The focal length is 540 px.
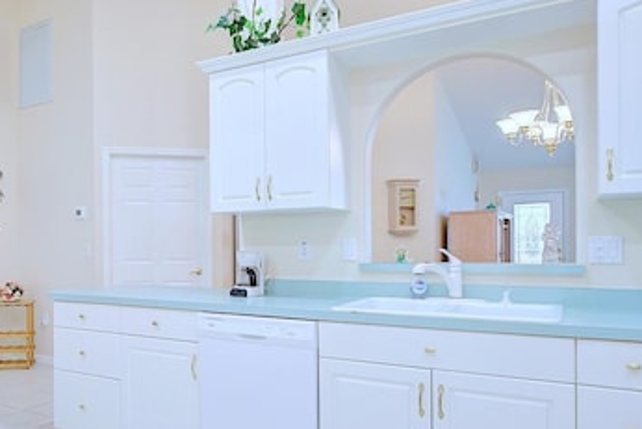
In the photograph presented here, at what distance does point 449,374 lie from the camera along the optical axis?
2097mm

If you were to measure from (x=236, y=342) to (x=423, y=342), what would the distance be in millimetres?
830

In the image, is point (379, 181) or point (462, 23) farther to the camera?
point (379, 181)

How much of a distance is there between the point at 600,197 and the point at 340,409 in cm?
136

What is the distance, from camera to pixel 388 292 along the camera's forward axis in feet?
9.18

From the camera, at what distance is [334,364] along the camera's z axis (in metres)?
2.26

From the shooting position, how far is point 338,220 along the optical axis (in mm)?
2950

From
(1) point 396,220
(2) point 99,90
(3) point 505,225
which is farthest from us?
(3) point 505,225

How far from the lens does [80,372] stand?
282cm

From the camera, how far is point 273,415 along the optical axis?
7.66 ft

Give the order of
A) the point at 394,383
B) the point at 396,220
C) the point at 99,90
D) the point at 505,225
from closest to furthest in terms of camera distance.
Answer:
the point at 394,383 → the point at 99,90 → the point at 396,220 → the point at 505,225

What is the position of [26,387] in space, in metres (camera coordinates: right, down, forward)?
(-2.47, 1.46, 4.06)

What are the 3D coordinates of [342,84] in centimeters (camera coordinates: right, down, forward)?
(9, -67, 292)

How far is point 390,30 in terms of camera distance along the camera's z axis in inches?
104

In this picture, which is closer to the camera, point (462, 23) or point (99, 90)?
point (462, 23)

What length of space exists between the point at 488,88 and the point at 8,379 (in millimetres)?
6178

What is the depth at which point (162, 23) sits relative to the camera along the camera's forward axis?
5.03 metres

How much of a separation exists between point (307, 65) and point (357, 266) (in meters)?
1.05

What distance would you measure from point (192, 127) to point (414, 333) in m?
3.59

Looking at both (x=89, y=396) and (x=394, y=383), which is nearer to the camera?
(x=394, y=383)

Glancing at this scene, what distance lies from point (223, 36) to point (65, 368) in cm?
349

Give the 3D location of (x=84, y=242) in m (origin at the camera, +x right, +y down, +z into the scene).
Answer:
(-2.20, 0.26, 4.67)

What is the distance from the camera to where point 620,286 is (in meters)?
2.47
